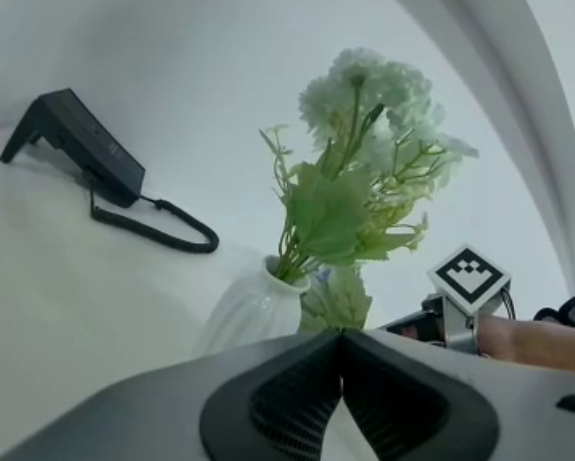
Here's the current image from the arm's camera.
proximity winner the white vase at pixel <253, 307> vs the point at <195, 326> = The white vase at pixel <253, 307>
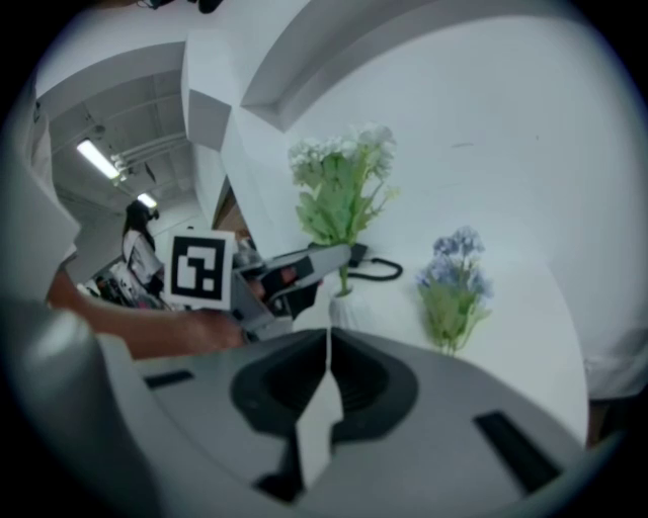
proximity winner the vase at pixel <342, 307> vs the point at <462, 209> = The vase at pixel <342, 307>
